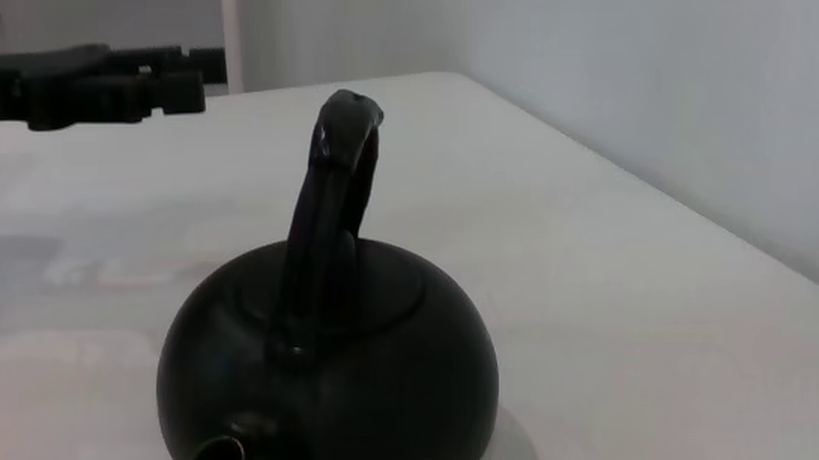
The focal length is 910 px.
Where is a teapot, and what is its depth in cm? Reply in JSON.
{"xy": [329, 370], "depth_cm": 30.0}
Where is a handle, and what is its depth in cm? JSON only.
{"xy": [343, 157], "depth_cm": 29.6}
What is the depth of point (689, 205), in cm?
57.3
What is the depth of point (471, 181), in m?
0.615
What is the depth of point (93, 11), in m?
1.427
